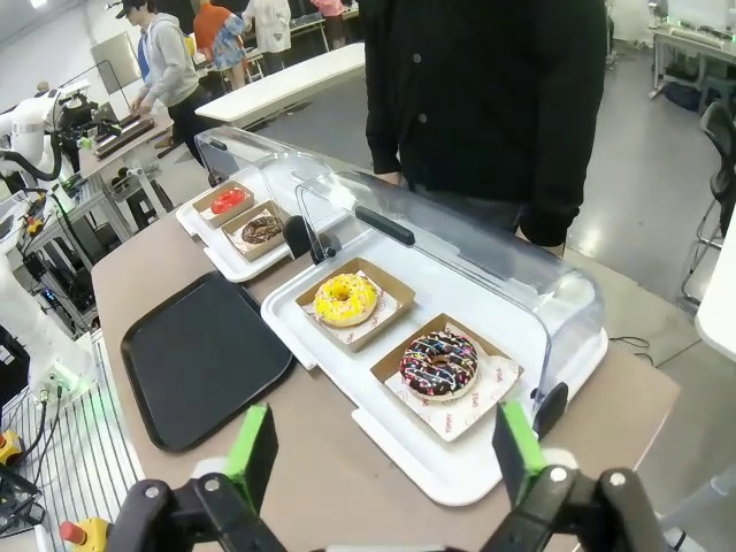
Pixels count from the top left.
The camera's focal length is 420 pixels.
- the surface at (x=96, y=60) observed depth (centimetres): 380.0
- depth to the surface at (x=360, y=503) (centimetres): 41.7
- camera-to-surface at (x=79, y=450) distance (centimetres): 69.3
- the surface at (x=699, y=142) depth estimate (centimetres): 217.7
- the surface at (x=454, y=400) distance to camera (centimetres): 47.7
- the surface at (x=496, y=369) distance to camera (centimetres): 48.4
